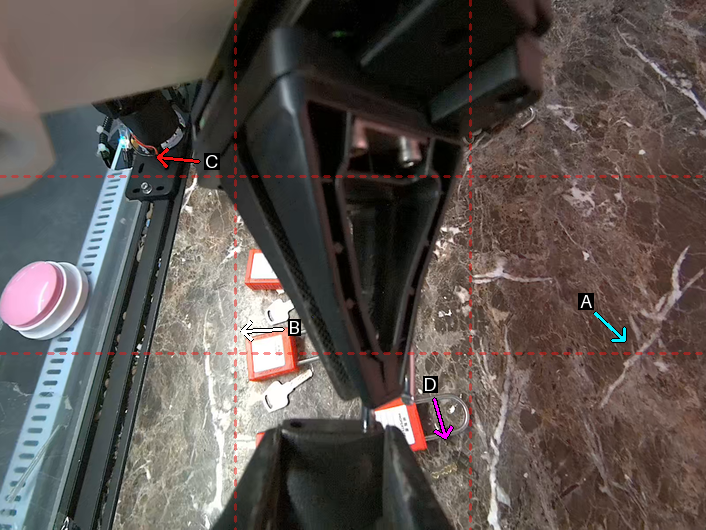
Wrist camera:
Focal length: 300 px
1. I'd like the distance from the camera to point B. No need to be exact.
0.31 meters
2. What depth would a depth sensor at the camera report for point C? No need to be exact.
0.40 meters
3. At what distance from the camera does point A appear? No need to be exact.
0.28 meters
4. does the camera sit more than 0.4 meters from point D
no
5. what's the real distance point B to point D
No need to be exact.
0.21 meters
